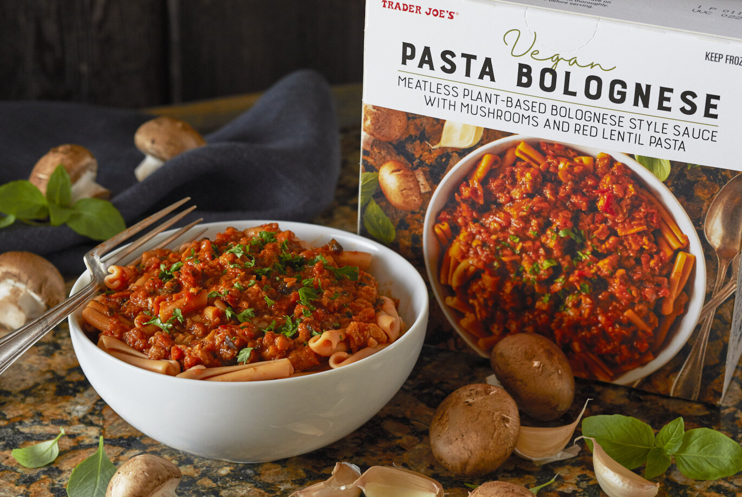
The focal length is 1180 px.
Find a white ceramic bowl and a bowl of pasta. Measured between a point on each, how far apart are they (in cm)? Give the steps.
White ceramic bowl: at (268, 402), depth ≈ 45.5 cm
Bowl of pasta: at (253, 337), depth ≈ 48.8 cm
Offset across the image ≈ 2.4 cm
Depth offset = 48.8 - 45.5 = 3.3 cm
Total distance = √(offset across the image² + depth offset²) = √(2.4² + 3.3²) = 4.1 cm
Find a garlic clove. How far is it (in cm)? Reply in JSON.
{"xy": [547, 441], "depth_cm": 49.7}
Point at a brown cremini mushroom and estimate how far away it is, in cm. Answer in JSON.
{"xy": [73, 168], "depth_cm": 66.5}
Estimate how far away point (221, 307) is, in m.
0.496
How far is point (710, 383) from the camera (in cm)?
53.3
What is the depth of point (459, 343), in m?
0.571
